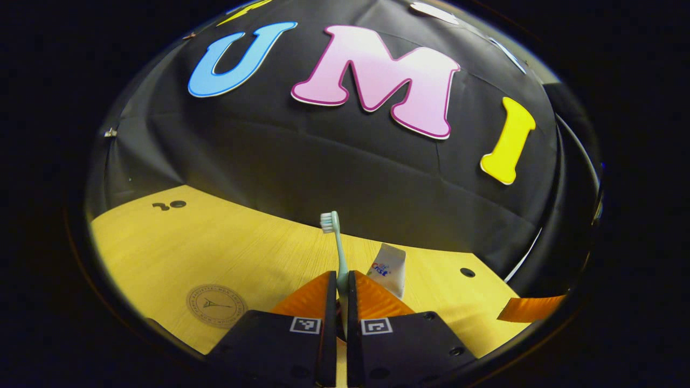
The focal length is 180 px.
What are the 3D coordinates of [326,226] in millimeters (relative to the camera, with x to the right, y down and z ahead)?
(-18, 31, 164)

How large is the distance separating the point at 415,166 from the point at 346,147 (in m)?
0.162

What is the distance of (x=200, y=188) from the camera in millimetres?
458

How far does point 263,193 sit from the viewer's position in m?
0.437

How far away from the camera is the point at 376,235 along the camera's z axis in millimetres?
472

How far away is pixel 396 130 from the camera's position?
32.8 cm

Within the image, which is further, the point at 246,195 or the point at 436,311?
the point at 246,195

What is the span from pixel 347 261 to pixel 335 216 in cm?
23.5

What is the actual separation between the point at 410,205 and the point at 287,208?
1.078 ft

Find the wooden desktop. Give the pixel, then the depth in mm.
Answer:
(215, 242), 272 mm

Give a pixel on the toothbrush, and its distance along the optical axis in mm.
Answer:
(342, 265), 142 mm

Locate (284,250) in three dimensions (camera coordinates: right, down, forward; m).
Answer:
(-0.130, 0.128, 0.335)

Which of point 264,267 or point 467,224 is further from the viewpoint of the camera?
point 467,224

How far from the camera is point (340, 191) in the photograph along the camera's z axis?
409 millimetres

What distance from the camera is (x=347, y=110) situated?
0.313 meters

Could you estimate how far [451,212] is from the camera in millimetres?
414

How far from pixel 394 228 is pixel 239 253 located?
1.271 feet

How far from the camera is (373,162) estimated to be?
0.366 m

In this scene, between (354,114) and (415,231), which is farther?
(415,231)
